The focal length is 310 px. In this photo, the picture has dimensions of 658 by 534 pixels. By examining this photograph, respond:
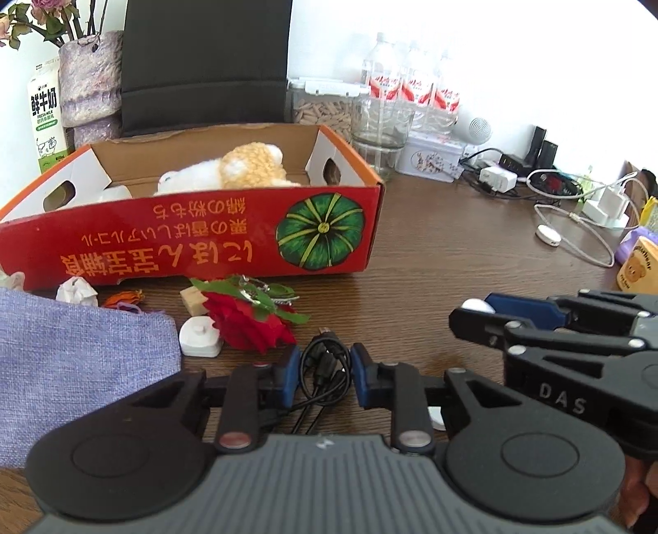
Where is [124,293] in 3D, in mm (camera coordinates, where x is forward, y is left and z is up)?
(189, 146, -13)

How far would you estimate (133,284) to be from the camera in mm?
208

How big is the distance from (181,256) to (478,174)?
51.3 centimetres

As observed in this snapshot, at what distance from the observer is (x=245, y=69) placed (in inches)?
13.35

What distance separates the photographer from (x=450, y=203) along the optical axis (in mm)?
386

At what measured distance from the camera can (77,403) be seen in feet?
0.374

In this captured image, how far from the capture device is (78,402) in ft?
0.376

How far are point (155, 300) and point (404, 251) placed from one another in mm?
220

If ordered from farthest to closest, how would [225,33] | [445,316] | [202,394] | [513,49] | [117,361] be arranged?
[513,49] → [225,33] → [445,316] → [117,361] → [202,394]

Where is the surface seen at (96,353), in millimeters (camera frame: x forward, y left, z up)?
(137, 133, -45)

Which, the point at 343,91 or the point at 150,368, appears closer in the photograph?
the point at 150,368

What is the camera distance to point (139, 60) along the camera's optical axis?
0.972ft

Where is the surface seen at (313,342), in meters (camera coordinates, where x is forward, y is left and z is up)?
(0.178, 0.007, -0.040)

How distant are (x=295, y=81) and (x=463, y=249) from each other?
31.1cm

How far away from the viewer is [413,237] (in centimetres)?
30.5

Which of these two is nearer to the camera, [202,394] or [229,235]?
[202,394]

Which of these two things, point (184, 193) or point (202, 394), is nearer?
point (202, 394)

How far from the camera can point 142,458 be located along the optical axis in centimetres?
4.6

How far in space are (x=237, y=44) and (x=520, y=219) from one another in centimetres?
47.3

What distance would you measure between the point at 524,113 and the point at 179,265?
720mm

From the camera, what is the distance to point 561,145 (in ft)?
1.834

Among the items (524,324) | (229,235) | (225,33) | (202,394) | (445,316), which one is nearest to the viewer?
(202,394)

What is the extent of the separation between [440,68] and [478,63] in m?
0.105
